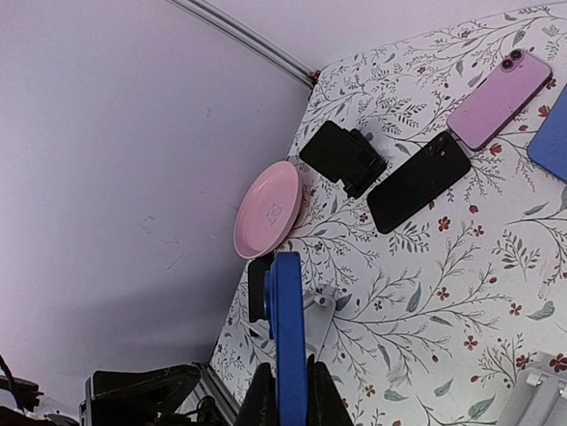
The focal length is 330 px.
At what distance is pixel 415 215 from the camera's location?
14.85 inches

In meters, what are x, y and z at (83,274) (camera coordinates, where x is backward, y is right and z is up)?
(-0.562, -0.397, -0.123)

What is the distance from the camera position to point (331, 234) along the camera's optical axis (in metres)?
0.49

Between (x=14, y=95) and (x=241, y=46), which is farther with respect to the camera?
(x=241, y=46)

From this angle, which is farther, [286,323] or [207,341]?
[207,341]

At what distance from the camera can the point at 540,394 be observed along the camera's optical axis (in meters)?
0.17

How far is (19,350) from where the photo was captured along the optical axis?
49.1 cm

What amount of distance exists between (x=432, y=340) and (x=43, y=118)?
2.309ft

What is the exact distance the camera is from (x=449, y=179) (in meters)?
0.35

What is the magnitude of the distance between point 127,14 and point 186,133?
0.951 ft

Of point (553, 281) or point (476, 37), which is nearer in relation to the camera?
point (553, 281)

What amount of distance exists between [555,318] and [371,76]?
0.48m

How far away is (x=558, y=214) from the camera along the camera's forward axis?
0.764 feet

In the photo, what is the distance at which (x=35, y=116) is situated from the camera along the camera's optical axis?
476mm

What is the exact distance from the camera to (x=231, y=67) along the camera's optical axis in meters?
0.67

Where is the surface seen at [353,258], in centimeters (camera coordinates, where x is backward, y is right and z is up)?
(-43.7, 9.5, -6.2)

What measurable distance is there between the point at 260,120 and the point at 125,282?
456mm

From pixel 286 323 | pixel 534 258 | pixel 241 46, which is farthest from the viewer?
pixel 241 46

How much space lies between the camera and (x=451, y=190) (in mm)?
346

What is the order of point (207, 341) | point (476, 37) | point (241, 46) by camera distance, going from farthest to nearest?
point (207, 341) → point (241, 46) → point (476, 37)

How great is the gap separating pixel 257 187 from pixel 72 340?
518 millimetres

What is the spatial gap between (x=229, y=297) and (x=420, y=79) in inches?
23.30

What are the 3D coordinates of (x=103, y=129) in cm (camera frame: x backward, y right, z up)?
(-55.2, -34.5, 15.7)
